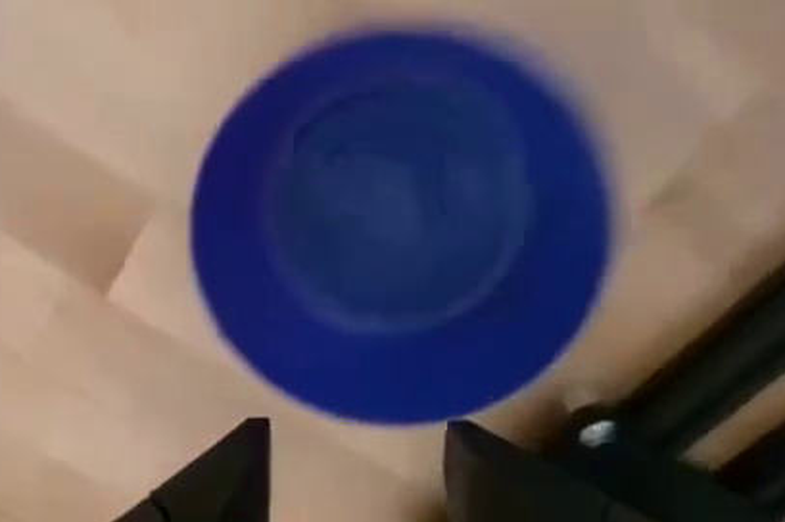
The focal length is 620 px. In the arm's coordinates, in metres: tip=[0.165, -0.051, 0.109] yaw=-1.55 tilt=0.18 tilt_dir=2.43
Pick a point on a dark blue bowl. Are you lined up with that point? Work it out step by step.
Dark blue bowl: pixel (400, 194)
Spot straight below the gripper: (379, 235)
Error right in the picture ≈ 0.006 m
Error up in the picture ≈ 0.014 m
Picture right, in the arm's axes = (cos(yaw), sin(yaw)) = (cos(-1.55), sin(-1.55)) = (0.021, -1.000)
Picture up, in the arm's axes = (-sin(yaw), cos(yaw)) = (1.000, 0.021)
Move = error right * picture right + error up * picture up = 0.006 * (0.021, -1.000) + 0.014 * (1.000, 0.021) = (0.014, -0.006) m
Goal = tip + move = (0.165, -0.051) + (0.014, -0.006) = (0.179, -0.057) m
Length of the move = sqrt(0.014^2 + (-0.006)^2) = 0.015 m
Lined up (within 0.02 m)? 0.015 < 0.02, so yes
